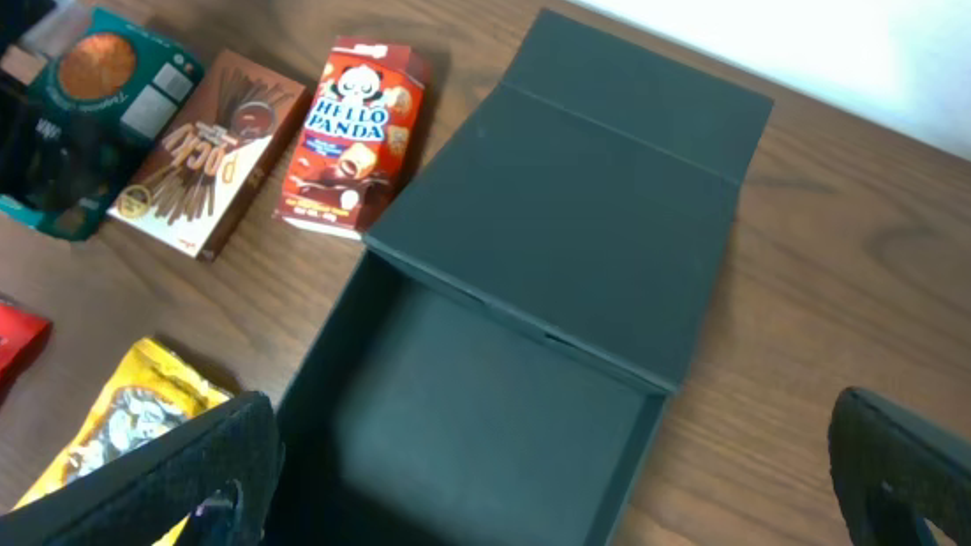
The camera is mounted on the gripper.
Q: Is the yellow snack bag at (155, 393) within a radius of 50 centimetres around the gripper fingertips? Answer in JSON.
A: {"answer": true}
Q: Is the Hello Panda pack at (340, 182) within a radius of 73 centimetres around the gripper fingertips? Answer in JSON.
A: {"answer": true}
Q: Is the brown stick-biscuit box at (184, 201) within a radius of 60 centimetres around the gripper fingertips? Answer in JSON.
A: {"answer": true}
